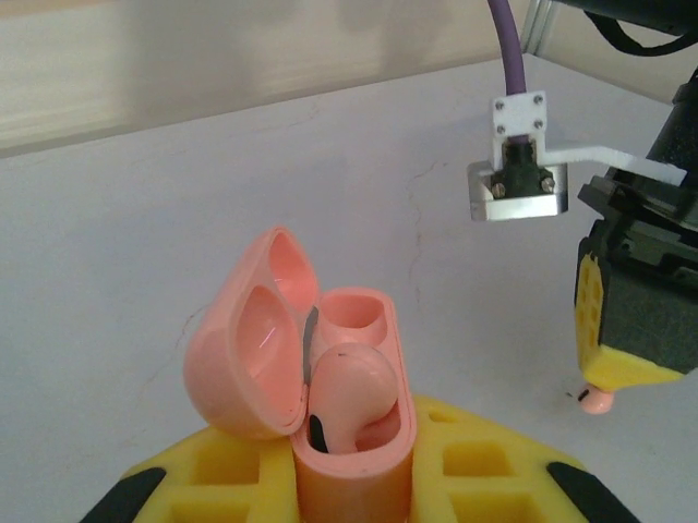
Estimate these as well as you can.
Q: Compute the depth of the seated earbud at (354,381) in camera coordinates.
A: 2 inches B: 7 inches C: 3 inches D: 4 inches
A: C
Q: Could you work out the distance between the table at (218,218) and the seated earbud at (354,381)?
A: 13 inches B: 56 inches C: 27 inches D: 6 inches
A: A
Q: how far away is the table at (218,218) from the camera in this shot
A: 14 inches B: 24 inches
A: A
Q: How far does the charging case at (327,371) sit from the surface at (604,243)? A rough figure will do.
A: 6 inches
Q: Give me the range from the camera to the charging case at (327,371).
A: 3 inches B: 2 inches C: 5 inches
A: A
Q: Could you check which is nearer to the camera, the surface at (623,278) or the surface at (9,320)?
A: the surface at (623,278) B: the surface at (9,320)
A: A
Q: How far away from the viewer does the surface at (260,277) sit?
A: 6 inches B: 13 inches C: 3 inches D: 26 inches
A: C
